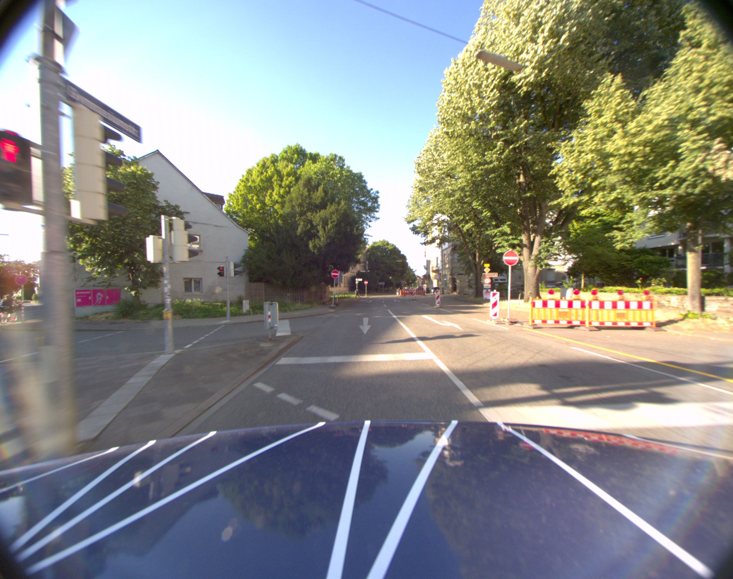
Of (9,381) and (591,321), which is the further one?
(591,321)

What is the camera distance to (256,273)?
2142 cm

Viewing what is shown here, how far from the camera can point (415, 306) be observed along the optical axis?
2124cm

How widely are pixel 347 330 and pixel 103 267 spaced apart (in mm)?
14416

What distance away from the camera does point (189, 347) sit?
7.95m

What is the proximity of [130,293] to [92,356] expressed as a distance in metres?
11.6

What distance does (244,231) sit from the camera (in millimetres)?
22218

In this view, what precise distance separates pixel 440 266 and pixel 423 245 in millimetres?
25150

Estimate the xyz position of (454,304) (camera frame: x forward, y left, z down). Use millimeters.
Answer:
(23532, -7938, 1094)

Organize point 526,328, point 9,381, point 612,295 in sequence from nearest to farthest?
1. point 9,381
2. point 526,328
3. point 612,295

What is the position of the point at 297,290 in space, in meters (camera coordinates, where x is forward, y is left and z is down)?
(21.61, 5.95, -0.14)

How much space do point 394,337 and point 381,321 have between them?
453cm

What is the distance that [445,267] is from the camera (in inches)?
1936

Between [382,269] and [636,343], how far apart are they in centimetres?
7262

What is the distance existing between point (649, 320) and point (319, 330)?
1284cm

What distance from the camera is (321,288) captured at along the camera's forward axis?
24.3 metres

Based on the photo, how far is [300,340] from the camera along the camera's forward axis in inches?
322

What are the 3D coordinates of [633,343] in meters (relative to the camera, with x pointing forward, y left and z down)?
(7.23, -7.45, 1.44)

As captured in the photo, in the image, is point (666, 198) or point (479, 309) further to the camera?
point (479, 309)

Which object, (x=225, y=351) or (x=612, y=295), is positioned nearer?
(x=225, y=351)

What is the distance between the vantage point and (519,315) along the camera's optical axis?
14278 mm

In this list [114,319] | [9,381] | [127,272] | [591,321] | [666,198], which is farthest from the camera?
[127,272]

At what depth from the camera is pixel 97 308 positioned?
16.2 meters
